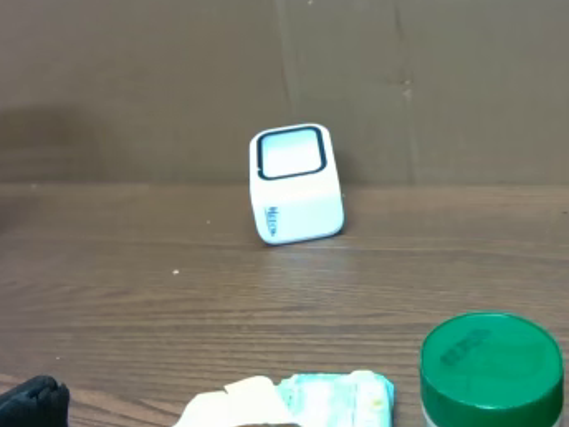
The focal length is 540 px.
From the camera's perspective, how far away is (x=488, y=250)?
1.539ft

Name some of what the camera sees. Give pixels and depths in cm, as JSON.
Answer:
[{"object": "cardboard wall", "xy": [495, 30], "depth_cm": 52.0}]

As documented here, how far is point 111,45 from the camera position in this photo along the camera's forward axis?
746mm

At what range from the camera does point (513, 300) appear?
398 mm

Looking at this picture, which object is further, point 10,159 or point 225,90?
point 10,159

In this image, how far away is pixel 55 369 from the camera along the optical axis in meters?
0.441

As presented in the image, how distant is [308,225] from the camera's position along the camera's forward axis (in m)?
0.544

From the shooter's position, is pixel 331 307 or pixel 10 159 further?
pixel 10 159

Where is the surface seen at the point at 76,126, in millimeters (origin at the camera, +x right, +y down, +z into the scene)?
(-303, -129, 841)

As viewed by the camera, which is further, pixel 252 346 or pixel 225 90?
pixel 225 90

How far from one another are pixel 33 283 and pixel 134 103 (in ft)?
0.969

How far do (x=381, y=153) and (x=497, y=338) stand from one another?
0.412m

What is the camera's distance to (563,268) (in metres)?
0.419

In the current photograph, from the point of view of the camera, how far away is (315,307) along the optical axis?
44.7cm

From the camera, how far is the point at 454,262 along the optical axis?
1.522 feet

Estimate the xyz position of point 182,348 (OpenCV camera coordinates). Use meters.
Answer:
(-0.077, 0.105, 0.433)

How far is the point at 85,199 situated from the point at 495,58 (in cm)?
58.5

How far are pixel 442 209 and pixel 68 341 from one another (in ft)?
1.230
